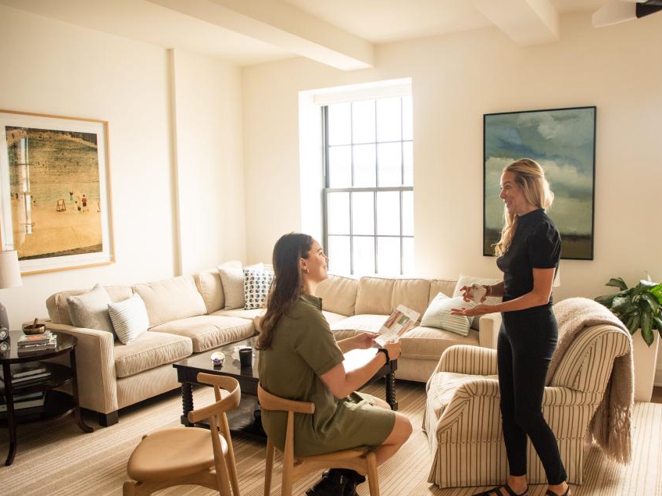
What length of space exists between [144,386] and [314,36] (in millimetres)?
2934

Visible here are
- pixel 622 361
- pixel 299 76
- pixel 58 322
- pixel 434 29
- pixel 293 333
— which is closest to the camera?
pixel 293 333

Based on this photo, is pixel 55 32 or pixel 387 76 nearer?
pixel 55 32

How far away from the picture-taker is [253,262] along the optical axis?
670cm

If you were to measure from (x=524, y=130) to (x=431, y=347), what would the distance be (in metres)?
1.98

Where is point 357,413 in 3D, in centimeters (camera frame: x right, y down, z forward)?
(11, 69, 253)

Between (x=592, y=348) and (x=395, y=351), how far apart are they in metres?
1.07

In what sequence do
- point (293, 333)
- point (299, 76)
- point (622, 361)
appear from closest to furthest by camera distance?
point (293, 333) < point (622, 361) < point (299, 76)

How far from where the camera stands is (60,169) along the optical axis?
482cm

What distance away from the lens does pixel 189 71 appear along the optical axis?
5.91 meters

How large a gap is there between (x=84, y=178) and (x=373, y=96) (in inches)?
109

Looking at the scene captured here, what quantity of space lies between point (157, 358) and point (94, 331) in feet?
1.61

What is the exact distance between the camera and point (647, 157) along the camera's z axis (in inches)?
183

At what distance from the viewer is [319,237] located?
21.5ft

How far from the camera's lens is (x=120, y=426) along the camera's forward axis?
4.05 m

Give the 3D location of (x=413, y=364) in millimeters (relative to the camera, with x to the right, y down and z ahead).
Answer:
(629, 884, 4621)

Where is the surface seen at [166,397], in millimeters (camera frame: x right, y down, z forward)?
(-1249, 1137, 4618)

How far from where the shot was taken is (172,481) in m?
2.42

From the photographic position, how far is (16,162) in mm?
4520

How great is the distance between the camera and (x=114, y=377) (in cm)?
406

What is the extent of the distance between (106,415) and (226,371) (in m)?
0.97

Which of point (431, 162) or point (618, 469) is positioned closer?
point (618, 469)

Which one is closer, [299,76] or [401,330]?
[401,330]
